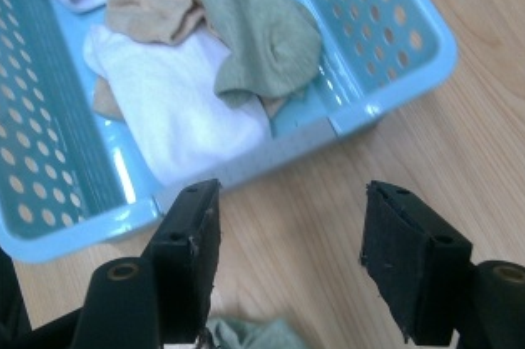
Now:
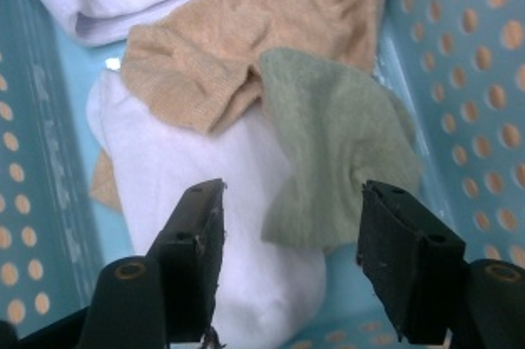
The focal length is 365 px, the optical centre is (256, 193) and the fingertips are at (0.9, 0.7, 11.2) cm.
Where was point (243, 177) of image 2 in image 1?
[200, 70]
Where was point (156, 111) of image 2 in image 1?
[132, 34]
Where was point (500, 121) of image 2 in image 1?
out of view
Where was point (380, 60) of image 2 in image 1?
out of view
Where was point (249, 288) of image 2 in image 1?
[215, 141]
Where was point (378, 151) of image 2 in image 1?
[286, 28]
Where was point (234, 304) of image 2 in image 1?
[206, 154]
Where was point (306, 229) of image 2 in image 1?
[245, 85]
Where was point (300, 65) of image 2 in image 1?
out of view
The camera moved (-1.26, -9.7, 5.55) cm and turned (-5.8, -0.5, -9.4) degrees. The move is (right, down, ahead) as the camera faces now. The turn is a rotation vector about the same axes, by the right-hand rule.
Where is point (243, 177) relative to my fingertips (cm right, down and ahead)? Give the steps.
Same point in image 1: (200, 70)
Lens distortion: small
Without the rotation = (200, 70) rotated by (5.8, 0.5, 9.4) degrees = (226, 20)
Parallax in y = 20 - 177 = -157 px
Pixels from centre = 20 - 193 = -173 px
Depth = (focal length × move down - pixels from centre × move ahead) / parallax = (365 × (-9.7) - (-173) × 5.55) / (-157) = (-3540.5 - (-960.15)) / (-157) = -2580.35 / (-157) = 16.4 cm
Right of the camera = (x - centre x) × depth / focal length = (243 - 256) × 16.4 / 365 = -0.6 cm
Down from the camera = (y - centre y) × depth / focal length = (177 - 193) × 16.4 / 365 = -0.7 cm
Offset = (right, down, depth) - fingertips = (-0.6, -0.7, 16.4) - (0.9, 0.7, 11.2) = (-1.5, -1.4, 5.2) cm
If I closed now, would that point be between the fingertips? no
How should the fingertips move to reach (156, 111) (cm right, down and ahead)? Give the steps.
Same point in image 1: (132, 34)
Lens distortion: small
Without the rotation = (132, 34) rotated by (5.8, 0.5, 9.4) degrees = (161, -31)
Parallax in y = -31 - 111 = -142 px
Pixels from centre = -31 - 193 = -224 px
Depth = (focal length × move down - pixels from centre × move ahead) / parallax = (365 × (-9.7) - (-224) × 5.55) / (-142) = (-3540.5 - (-1243.2)) / (-142) = -2297.3 / (-142) = 16.2 cm
Right of the camera = (x - centre x) × depth / focal length = (156 - 256) × 16.2 / 365 = -4.4 cm
Down from the camera = (y - centre y) × depth / focal length = (111 - 193) × 16.2 / 365 = -3.6 cm
Offset = (right, down, depth) - fingertips = (-4.4, -3.6, 16.2) - (0.9, 0.7, 11.2) = (-5.3, -4.3, 5.0) cm
If I closed now, would that point be between the fingertips? no
